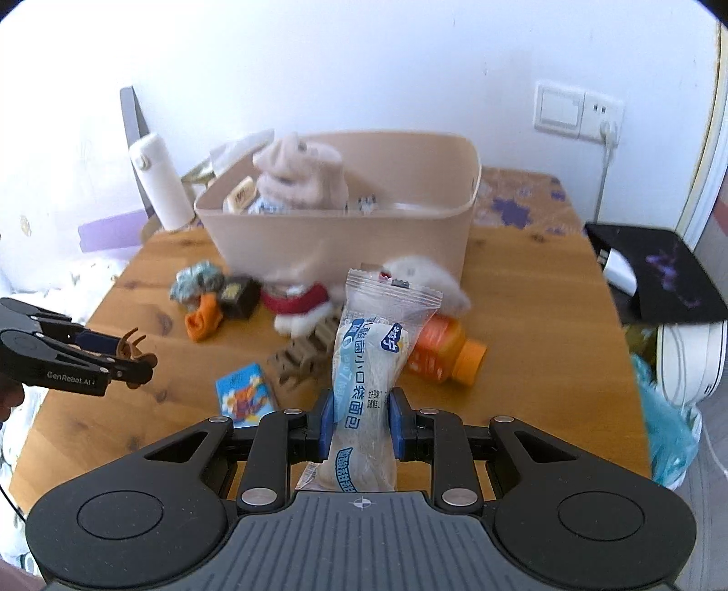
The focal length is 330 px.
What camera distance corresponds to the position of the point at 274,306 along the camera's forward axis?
12.87 inches

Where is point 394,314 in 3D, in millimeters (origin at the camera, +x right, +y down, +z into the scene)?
(10, -1, 128)

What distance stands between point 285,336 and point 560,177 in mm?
543

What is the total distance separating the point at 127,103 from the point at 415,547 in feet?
2.665

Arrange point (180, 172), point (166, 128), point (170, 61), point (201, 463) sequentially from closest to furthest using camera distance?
1. point (201, 463)
2. point (170, 61)
3. point (166, 128)
4. point (180, 172)

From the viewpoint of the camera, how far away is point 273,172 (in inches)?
11.85

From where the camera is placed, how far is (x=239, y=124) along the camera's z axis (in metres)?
0.533

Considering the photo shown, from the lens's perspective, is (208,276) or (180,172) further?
(180,172)

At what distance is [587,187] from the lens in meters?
0.500

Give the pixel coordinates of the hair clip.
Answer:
(129, 348)

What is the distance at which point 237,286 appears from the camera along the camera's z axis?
1.137 ft

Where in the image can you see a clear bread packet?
(371, 363)

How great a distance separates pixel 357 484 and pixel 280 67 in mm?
604

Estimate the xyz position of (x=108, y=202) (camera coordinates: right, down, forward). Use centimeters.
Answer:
(-60.9, -27.1, 59.2)

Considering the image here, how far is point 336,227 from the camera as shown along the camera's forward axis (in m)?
0.267

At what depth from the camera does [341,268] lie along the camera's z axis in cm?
30.5

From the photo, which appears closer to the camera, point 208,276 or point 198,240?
point 208,276

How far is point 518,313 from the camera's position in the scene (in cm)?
31.9

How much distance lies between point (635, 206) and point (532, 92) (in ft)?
1.014
